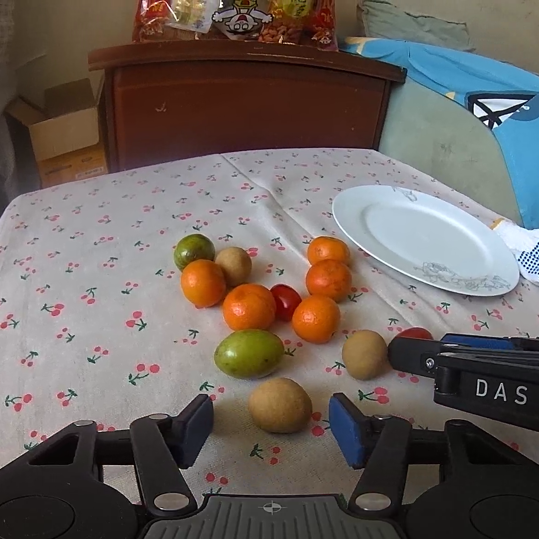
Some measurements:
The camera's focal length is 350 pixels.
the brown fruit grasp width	3.0 centimeters.
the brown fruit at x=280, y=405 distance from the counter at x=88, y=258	19.8 centimeters.
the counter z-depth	24.4 centimeters.
